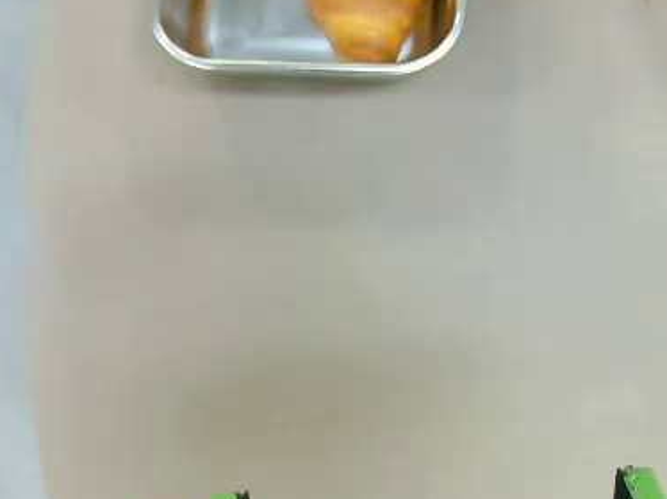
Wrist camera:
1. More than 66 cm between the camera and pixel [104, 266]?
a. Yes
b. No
b
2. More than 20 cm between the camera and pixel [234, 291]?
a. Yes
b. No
a
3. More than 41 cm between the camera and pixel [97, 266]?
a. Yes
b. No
b
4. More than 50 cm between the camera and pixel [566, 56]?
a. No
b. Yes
a
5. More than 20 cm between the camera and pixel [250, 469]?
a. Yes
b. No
a
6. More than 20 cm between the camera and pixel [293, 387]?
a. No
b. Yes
b
